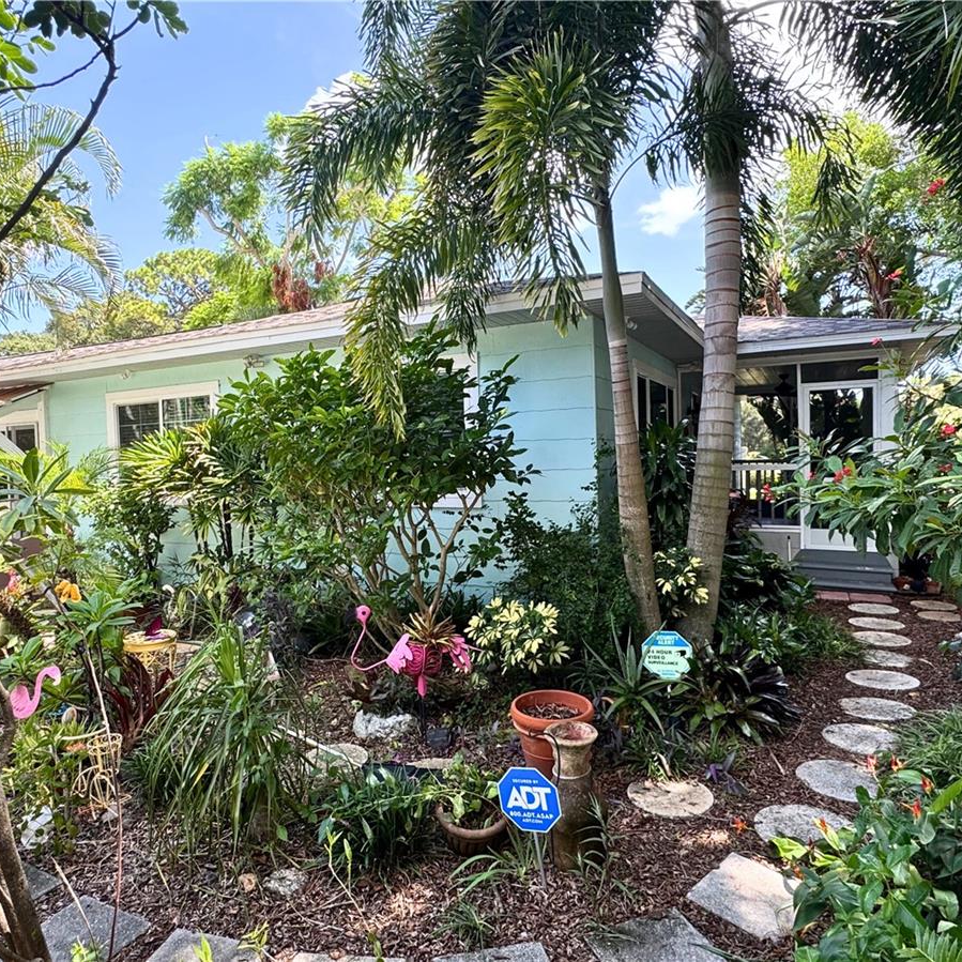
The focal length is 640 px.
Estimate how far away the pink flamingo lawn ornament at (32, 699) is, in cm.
289.6
